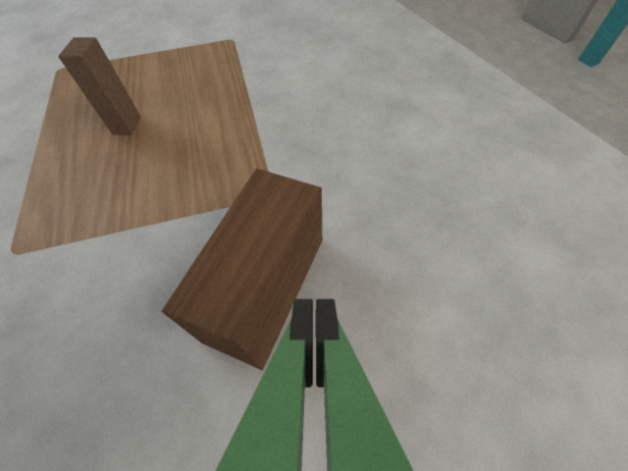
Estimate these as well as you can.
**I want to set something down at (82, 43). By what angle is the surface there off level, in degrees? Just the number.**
1

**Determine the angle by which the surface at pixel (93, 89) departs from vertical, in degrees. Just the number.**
0

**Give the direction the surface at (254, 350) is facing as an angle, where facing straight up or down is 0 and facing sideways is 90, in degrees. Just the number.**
90

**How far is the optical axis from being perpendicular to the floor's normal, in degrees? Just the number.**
58

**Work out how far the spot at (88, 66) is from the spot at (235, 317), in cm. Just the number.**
24.7

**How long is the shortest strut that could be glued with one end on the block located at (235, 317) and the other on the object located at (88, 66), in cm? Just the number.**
17.7

